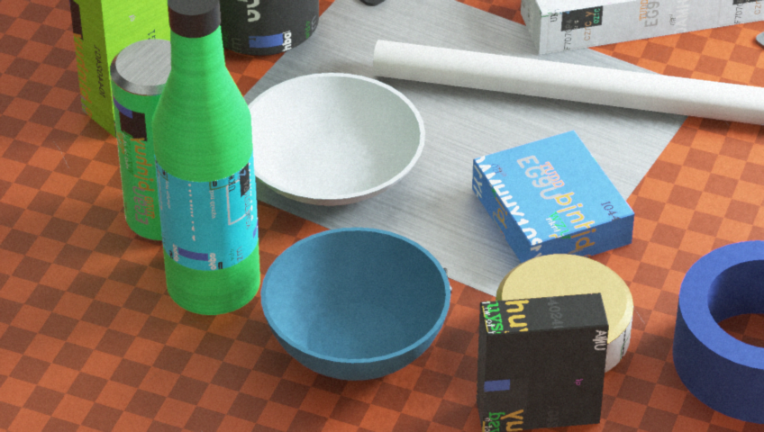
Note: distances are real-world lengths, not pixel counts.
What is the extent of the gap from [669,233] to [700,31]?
21.2 cm

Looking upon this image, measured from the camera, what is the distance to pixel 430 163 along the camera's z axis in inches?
62.83

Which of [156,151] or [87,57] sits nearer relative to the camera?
[156,151]

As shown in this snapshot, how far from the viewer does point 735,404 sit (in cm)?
142.2

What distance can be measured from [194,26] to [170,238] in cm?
16.6

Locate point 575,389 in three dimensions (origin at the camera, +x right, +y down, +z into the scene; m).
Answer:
(0.115, 0.103, 1.403)

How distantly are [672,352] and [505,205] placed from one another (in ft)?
0.482

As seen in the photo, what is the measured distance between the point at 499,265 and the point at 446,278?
0.081m

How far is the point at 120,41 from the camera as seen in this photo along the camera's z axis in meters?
1.565

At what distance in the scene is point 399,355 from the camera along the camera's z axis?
1408 mm

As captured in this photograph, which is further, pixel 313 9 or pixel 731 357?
pixel 313 9

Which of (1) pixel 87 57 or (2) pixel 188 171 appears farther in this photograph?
(1) pixel 87 57

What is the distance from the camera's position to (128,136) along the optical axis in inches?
58.28

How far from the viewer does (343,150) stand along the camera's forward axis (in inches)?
62.95

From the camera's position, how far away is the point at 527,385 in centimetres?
139.6

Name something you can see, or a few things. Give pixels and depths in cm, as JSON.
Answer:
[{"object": "bottle", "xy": [204, 169], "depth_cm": 140.7}, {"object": "bowl", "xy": [355, 301], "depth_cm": 149.5}]

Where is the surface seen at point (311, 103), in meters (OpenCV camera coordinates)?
(-0.048, -0.077, 1.617)

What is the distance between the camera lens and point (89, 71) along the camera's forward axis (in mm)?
1595
